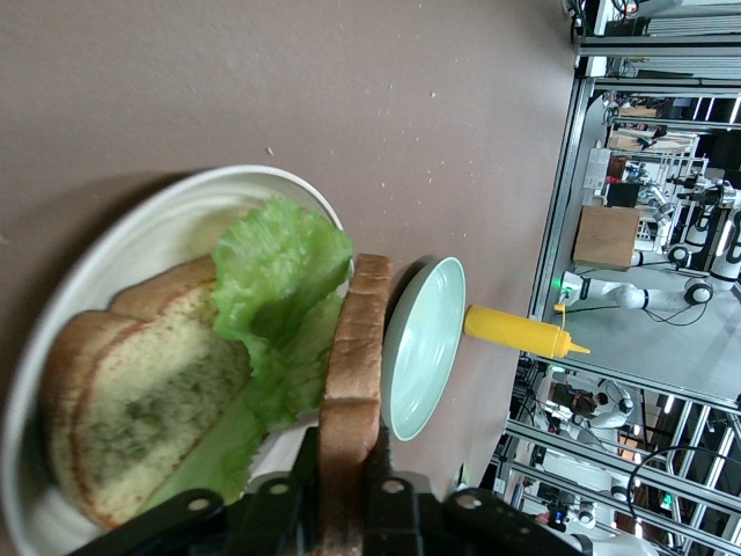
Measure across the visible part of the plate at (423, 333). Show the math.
Actual size ≈ 19.3 cm
Edge pixels: (395, 435), (443, 259)
Apparent size = sqrt((443 - 395)^2 + (435 - 259)^2) = 182 px
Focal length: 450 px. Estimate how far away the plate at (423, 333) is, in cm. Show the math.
Distance = focal length * actual size / apparent size = 450 * 19.3 / 182 = 47.7 cm
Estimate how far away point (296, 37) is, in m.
0.23
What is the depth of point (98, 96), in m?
0.15
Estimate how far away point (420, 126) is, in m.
0.40
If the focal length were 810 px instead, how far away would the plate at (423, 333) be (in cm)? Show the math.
Distance = focal length * actual size / apparent size = 810 * 19.3 / 182 = 85.9 cm
